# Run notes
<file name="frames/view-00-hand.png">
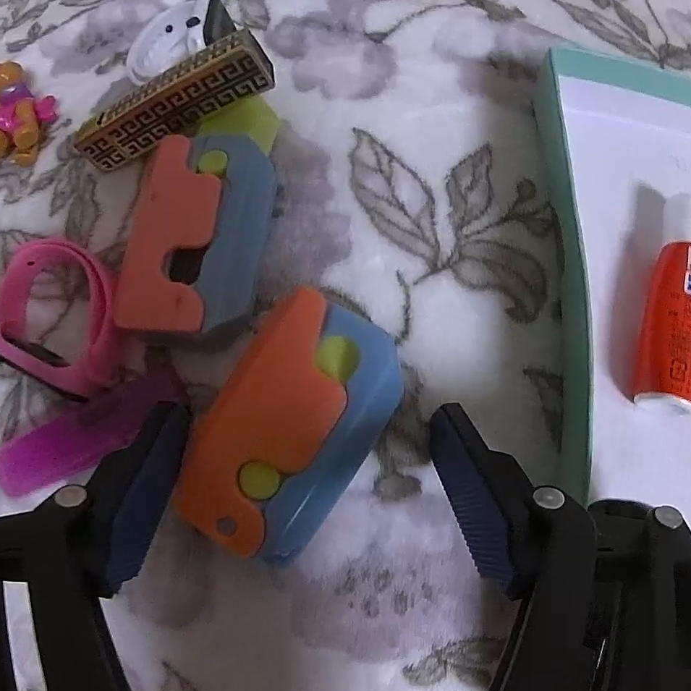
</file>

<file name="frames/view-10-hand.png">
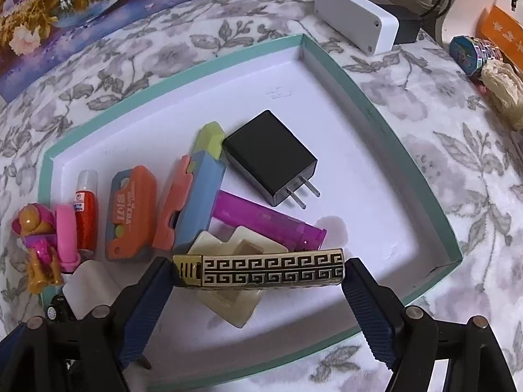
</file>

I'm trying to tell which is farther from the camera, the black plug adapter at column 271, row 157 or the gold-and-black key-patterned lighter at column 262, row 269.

the black plug adapter

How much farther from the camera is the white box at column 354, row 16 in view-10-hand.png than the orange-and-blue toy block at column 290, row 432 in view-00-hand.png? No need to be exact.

0.11 m

